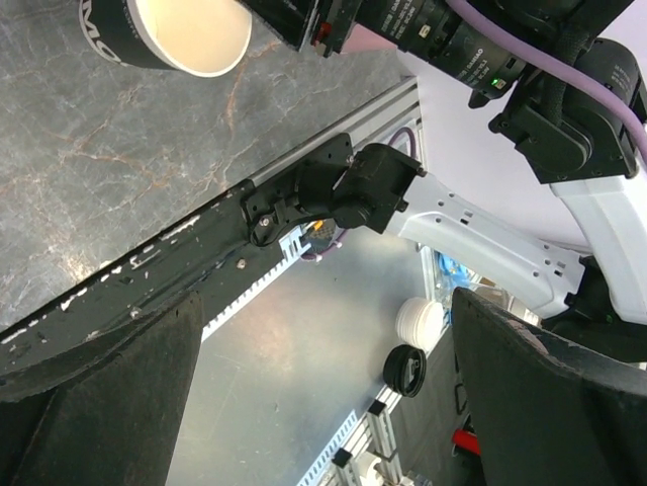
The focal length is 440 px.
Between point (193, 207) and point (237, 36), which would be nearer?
point (237, 36)

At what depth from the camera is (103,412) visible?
3.33 inches

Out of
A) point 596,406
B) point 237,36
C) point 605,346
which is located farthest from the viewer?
point 605,346

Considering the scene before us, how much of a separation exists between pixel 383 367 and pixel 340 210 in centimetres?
44.9

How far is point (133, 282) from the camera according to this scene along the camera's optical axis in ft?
1.331

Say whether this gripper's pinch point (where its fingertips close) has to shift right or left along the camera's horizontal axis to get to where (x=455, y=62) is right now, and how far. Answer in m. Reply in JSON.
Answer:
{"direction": "right", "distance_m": 0.080}

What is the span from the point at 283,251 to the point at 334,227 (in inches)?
3.86

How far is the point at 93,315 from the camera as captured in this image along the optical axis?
38.1 centimetres

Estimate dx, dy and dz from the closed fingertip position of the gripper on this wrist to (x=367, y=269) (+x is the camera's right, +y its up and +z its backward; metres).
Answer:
(0.071, -0.025, -0.563)

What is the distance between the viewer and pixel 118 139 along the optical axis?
0.371 meters

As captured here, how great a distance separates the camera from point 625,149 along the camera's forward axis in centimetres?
26.5

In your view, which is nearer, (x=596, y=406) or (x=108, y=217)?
(x=596, y=406)

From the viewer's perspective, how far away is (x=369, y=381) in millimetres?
785

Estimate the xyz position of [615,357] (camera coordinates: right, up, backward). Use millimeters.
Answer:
(274, -108, -402)

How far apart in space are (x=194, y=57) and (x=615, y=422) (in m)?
0.315

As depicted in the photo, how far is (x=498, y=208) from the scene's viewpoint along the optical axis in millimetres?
764

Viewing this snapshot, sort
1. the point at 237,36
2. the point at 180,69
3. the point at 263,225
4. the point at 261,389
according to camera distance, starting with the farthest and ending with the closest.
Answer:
the point at 261,389
the point at 263,225
the point at 237,36
the point at 180,69

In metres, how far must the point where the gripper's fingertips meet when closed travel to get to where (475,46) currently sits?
0.193

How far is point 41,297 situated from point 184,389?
0.283 m

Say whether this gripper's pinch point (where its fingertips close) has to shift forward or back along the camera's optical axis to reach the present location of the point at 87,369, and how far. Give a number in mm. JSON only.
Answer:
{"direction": "back", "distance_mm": 65}

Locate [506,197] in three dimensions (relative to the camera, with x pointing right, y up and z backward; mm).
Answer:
(316, 77, -745)

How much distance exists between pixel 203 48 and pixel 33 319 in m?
0.248

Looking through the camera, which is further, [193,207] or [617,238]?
[193,207]

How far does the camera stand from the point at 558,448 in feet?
0.259

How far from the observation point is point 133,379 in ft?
0.318

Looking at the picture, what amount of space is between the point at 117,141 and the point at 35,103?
0.210 ft

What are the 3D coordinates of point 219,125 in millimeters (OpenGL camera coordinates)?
(-105, 120, -446)
